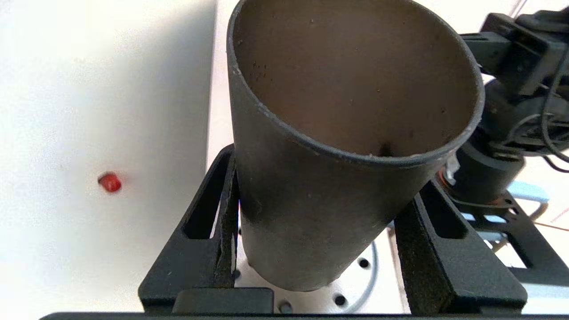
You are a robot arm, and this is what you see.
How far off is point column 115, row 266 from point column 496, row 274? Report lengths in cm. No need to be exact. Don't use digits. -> Seventeen centimetres.
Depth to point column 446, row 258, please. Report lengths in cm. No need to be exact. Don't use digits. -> Eleven centimetres.
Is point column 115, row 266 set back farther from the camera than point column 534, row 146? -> No.
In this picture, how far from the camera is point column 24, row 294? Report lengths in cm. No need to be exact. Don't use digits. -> Thirteen centimetres.
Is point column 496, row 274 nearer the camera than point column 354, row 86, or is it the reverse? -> Point column 496, row 274.
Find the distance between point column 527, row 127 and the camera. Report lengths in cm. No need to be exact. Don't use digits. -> Thirty-two centimetres.
